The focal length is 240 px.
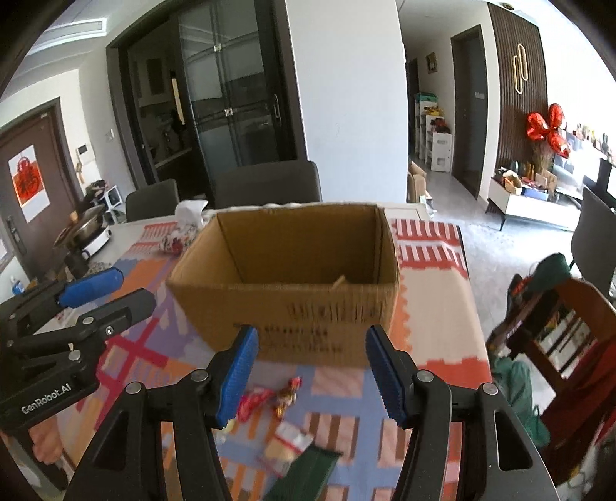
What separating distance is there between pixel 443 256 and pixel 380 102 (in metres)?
1.057

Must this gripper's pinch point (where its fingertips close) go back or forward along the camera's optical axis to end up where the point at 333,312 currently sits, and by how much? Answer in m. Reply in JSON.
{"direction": "forward", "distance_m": 0.071}

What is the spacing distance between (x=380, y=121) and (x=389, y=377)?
1356mm

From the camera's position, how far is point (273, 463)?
181 millimetres

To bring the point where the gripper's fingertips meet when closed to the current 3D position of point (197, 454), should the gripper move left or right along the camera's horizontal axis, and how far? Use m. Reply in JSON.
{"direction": "left", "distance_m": 0.030}

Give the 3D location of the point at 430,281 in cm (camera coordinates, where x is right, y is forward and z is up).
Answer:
(20.4, 37.3, -2.8)

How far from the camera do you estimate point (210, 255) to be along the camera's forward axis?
306 mm

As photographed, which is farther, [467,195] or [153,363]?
[467,195]

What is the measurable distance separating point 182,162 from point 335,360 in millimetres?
2669

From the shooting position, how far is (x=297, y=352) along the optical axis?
261 millimetres

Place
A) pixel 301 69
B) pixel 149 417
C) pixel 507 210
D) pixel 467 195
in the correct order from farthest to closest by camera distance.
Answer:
1. pixel 467 195
2. pixel 507 210
3. pixel 301 69
4. pixel 149 417

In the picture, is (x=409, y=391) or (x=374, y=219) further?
(x=374, y=219)

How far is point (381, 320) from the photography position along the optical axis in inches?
7.88

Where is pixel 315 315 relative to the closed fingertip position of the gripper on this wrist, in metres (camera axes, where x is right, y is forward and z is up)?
(0.002, 0.077, -0.008)

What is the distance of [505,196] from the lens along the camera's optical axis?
1.493 meters

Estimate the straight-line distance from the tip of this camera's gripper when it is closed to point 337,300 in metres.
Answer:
0.063

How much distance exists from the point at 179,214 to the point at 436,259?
23.45 inches

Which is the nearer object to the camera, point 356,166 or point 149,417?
point 149,417

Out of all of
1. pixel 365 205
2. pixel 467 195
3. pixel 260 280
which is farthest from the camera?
pixel 467 195

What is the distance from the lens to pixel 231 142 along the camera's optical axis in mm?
1405

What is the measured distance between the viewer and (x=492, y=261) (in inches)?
55.71

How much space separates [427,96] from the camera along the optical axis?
108.82 inches

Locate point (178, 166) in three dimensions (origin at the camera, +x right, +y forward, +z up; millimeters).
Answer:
(-1431, 2102, 1059)

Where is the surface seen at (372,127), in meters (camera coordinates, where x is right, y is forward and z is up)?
(0.338, 1.124, 0.759)

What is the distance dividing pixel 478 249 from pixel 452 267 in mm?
1559

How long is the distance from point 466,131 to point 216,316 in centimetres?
353.1

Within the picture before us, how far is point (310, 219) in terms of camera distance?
30.8 centimetres
